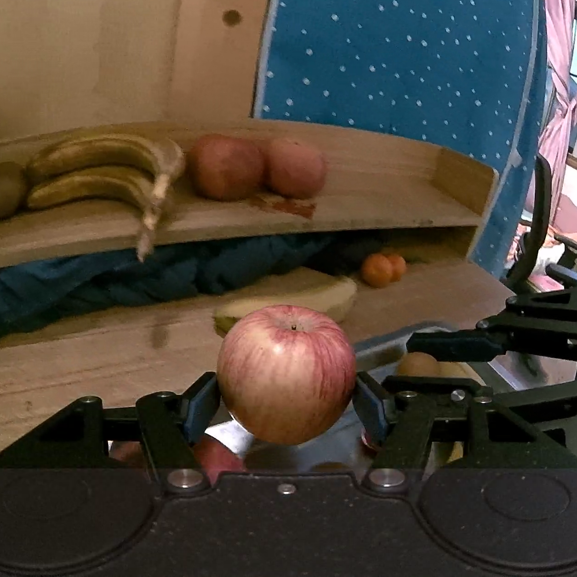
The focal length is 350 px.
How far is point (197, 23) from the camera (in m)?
0.244
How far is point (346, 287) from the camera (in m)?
0.288
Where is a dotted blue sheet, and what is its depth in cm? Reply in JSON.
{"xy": [437, 61], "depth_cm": 35.0}
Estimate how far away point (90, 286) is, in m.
0.238
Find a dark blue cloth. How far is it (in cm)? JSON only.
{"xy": [23, 297], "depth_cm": 20.3}
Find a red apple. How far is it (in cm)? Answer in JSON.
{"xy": [286, 364], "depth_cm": 12.2}
